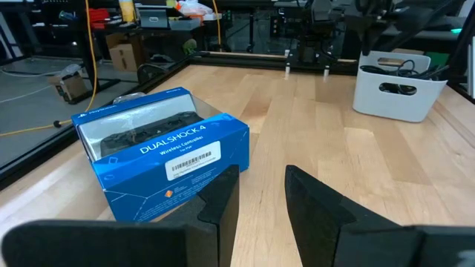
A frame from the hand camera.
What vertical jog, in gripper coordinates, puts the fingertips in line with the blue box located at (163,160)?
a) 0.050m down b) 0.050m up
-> a
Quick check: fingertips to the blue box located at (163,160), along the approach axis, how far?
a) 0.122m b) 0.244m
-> a
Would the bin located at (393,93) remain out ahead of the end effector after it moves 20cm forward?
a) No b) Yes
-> b
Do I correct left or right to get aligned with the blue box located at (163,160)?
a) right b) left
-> b
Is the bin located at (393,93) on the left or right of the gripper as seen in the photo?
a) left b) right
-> b
